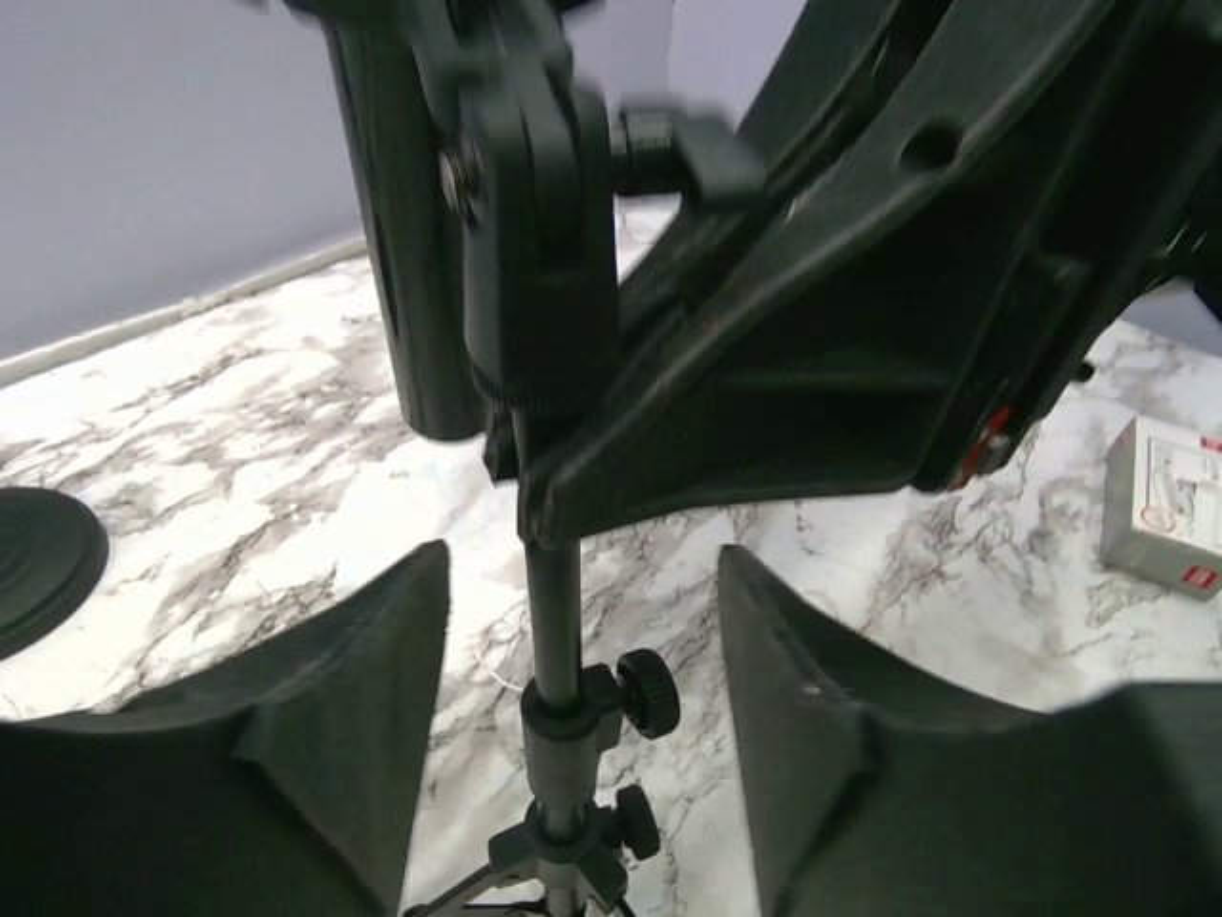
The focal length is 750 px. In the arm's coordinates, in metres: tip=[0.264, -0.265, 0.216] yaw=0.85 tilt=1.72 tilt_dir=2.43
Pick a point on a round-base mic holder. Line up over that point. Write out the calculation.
Round-base mic holder: pixel (52, 539)
Spot straight below the gripper: (583, 562)
Error right in the image ≈ -0.276 m
Error up in the image ≈ 0.160 m
Image right, in the arm's axes = (cos(yaw), sin(yaw)) = (cos(0.85), sin(0.85)) = (0.660, 0.751)
Image up, in the arm's axes = (-sin(yaw), cos(yaw)) = (-0.751, 0.660)
Move = error right · image right + error up · image up = -0.276 · (0.660, 0.751) + 0.160 · (-0.751, 0.660) = (-0.302, -0.102) m
Goal = tip + move = (0.264, -0.265) + (-0.302, -0.102) = (-0.038, -0.367) m
Distance to move = √((-0.302)² + (-0.102)²) = 0.319 m
Lined up before the move (within 0.02 m)? 0.319 ≥ 0.02, so no
